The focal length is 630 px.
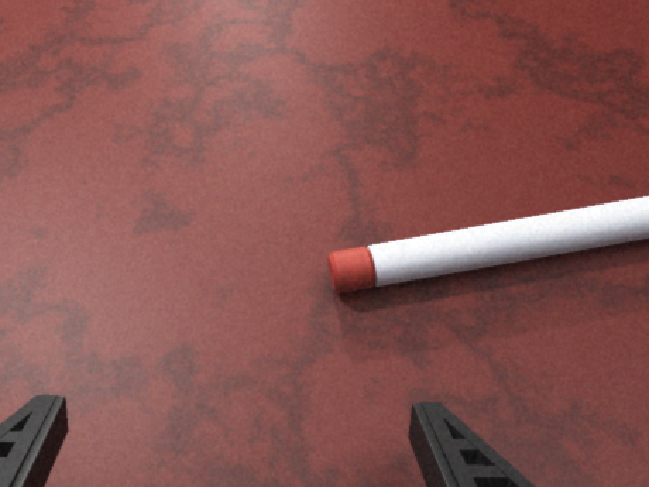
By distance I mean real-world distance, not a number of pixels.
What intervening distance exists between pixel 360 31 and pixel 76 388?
0.157m

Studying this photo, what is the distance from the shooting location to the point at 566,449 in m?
0.132

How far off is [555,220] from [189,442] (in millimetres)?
99

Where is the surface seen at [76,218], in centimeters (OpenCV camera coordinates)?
(-7.1, -0.7, 17.5)

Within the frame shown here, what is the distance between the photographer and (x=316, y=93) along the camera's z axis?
8.14 inches

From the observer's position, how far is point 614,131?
0.191 meters

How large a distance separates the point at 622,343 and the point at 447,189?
2.26 inches

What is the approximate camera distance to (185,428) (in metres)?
0.135

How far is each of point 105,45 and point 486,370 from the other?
7.03 inches

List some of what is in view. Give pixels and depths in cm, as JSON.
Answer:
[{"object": "pen", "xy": [519, 240], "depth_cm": 15.5}]

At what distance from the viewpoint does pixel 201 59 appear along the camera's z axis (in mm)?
221

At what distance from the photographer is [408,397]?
139 millimetres

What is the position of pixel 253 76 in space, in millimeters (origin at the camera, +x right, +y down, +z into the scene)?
(-25, -57, 214)

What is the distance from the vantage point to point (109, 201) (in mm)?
179

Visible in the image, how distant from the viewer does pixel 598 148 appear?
0.186m
